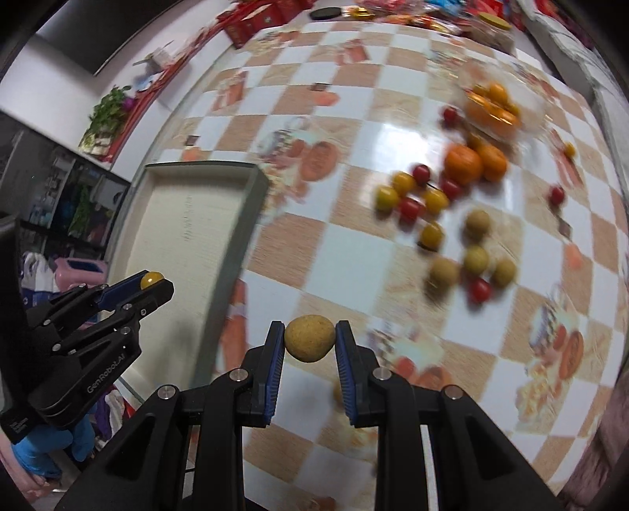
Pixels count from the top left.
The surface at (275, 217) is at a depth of 23.6 cm.
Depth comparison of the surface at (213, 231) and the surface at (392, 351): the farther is the surface at (213, 231).
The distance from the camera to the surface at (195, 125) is 30.8 cm.
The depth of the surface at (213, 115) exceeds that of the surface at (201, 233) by 5.1 cm.
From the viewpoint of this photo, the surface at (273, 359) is 8.6 cm away.
